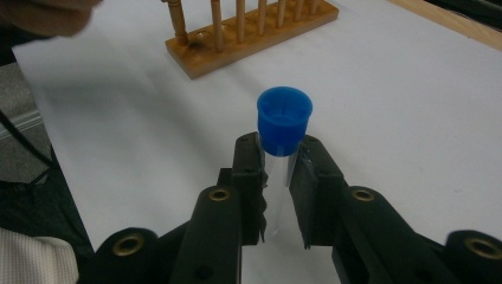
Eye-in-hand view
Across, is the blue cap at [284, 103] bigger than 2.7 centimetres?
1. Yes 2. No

2

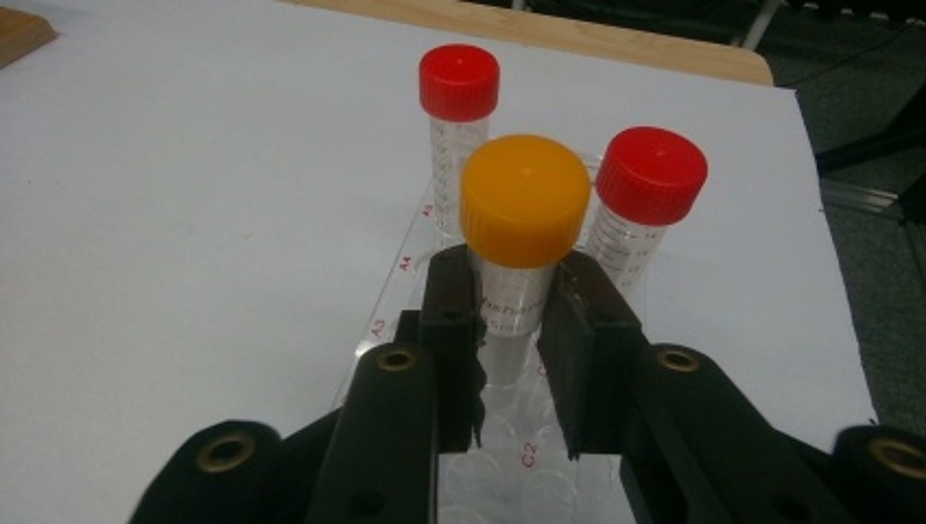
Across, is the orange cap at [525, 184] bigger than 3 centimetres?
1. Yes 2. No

2

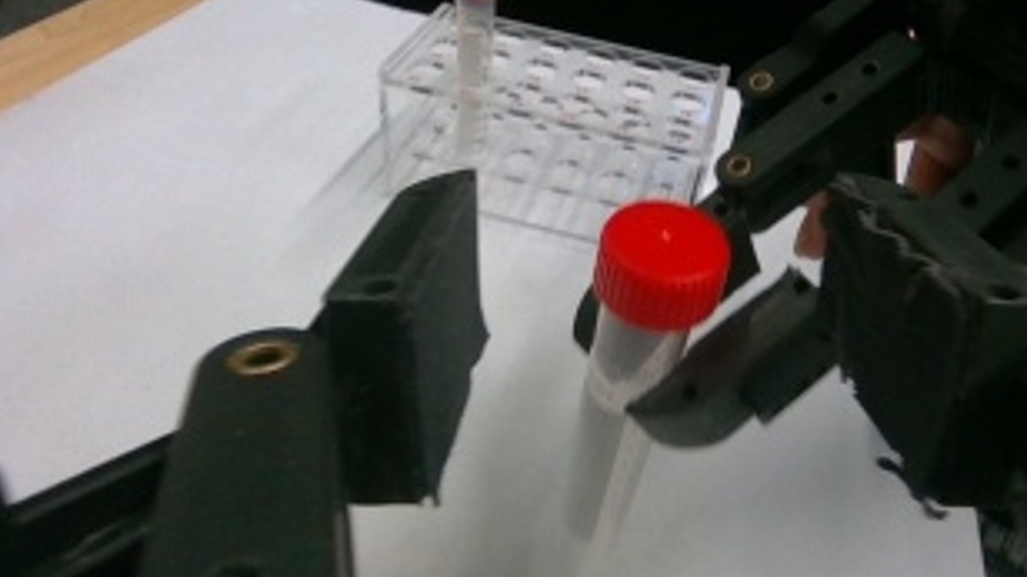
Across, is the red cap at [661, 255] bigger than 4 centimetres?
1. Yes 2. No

2

